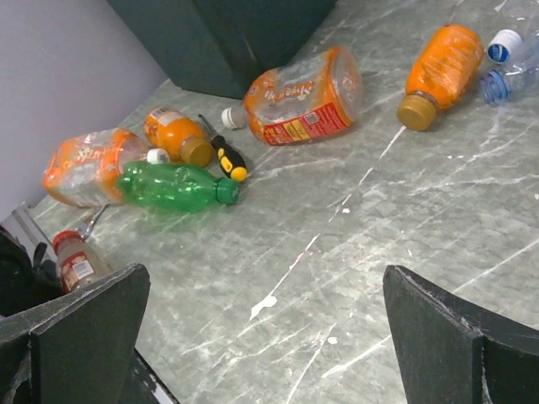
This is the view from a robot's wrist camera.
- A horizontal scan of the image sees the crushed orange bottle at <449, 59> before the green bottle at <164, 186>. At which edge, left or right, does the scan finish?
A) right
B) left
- B) left
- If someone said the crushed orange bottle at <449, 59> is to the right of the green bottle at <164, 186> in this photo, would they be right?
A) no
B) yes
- B) yes
